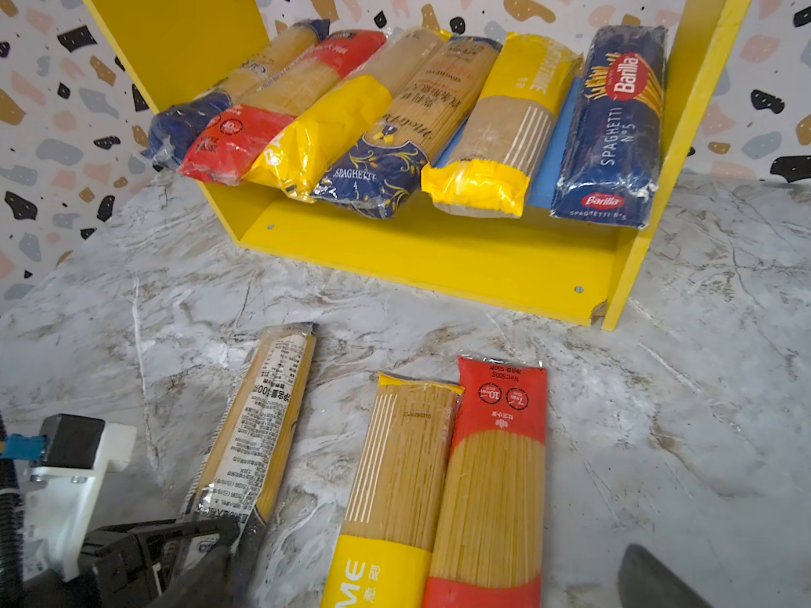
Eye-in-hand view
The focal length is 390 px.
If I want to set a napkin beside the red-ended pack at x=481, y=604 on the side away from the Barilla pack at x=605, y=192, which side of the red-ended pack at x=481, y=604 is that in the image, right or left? left
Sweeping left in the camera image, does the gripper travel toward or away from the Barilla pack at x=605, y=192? away from
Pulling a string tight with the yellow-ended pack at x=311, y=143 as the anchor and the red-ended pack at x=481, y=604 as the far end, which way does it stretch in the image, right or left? right
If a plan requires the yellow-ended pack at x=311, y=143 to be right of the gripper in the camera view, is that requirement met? no
